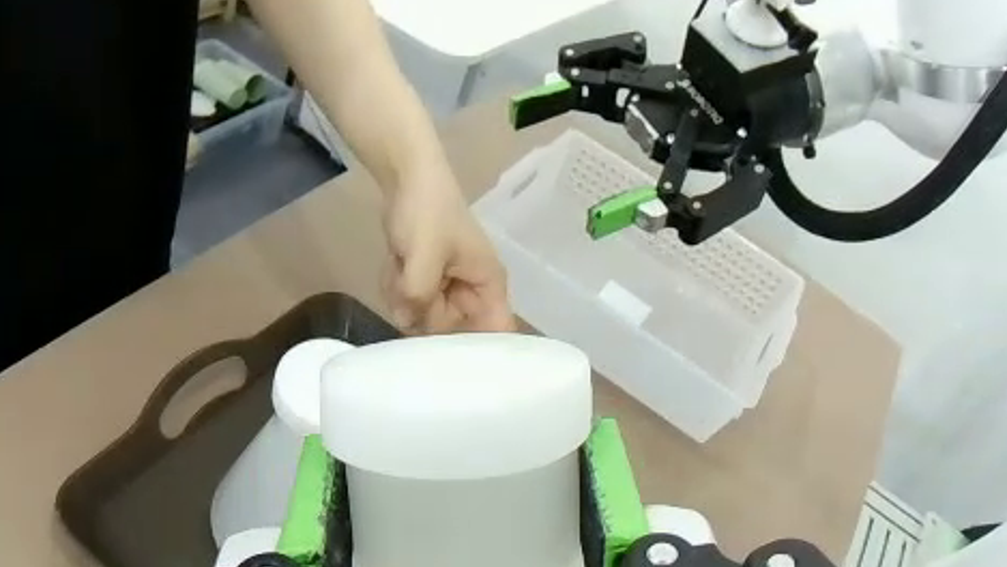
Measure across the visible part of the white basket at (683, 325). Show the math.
Actual size ≈ 29.2 cm
Edge pixels: (499, 183), (769, 373)
Apparent size = √((769 - 499)² + (373 - 183)²) = 330 px
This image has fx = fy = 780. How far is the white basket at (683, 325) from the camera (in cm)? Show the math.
Depth = focal length · actual size / apparent size = 780 · 29.2 / 330 = 69.0 cm
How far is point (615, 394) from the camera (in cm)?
63.9
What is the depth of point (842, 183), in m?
1.463
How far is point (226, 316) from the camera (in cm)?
60.0
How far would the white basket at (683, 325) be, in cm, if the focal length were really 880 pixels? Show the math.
Depth = focal length · actual size / apparent size = 880 · 29.2 / 330 = 77.9 cm
